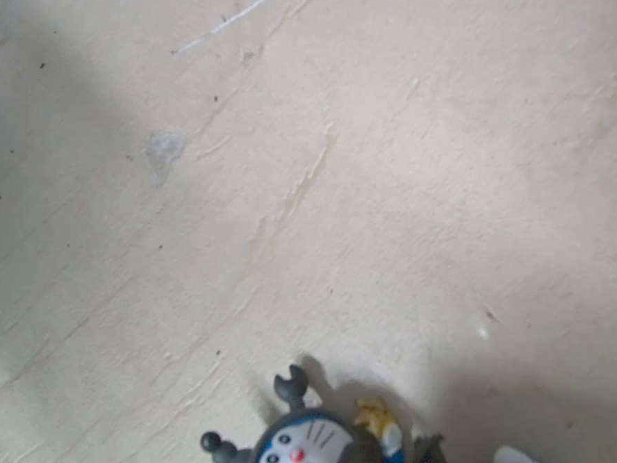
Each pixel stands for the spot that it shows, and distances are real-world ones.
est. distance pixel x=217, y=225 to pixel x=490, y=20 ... 3.9 in.
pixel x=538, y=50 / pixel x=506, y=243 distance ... 1.9 in.
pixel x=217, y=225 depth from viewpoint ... 6.0 in.
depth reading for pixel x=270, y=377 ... 5.5 in.
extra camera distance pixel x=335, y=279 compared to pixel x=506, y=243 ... 0.8 in.
